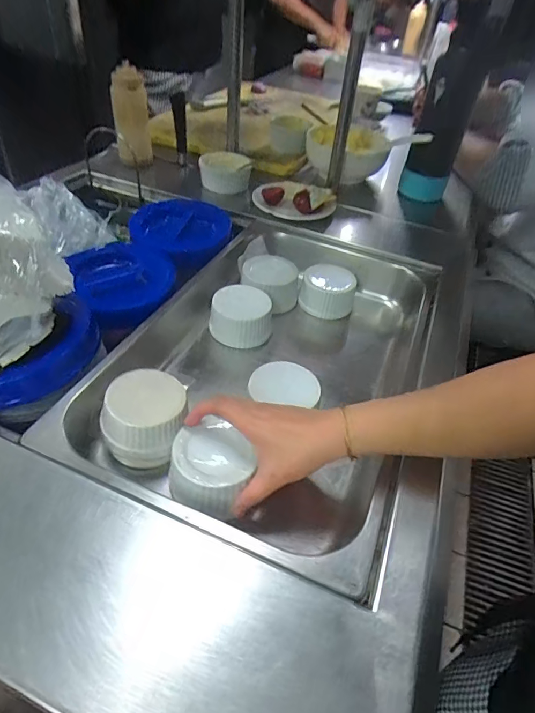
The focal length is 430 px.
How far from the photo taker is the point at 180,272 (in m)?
0.614

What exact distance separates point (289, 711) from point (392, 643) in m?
0.078

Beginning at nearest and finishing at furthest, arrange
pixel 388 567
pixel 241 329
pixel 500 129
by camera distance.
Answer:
1. pixel 388 567
2. pixel 241 329
3. pixel 500 129

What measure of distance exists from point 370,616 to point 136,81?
2.831 feet

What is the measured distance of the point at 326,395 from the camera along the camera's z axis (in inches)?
21.43

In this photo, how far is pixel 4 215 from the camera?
0.372m

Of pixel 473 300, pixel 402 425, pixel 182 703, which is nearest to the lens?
pixel 182 703

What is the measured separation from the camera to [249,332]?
1.862 feet

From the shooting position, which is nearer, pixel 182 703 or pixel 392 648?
pixel 182 703

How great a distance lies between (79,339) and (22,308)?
87 millimetres

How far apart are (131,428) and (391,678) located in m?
0.280

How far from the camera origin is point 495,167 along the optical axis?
2.709 ft

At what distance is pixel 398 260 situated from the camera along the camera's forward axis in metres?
0.666

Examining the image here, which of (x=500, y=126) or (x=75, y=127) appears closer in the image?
(x=75, y=127)

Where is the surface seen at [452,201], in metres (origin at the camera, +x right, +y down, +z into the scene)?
(0.351, -0.295, 0.816)

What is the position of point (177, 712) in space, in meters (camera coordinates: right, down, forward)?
(-0.053, 0.207, 0.250)

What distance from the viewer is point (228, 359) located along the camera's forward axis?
1.895 feet

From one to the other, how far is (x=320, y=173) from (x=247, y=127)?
1.063ft

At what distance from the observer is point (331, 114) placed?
1123 mm

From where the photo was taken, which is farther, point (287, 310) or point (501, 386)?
point (287, 310)

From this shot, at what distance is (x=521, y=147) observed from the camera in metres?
0.819

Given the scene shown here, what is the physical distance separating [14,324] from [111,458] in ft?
0.518

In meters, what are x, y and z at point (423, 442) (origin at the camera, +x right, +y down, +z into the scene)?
(0.130, 0.072, 0.358)
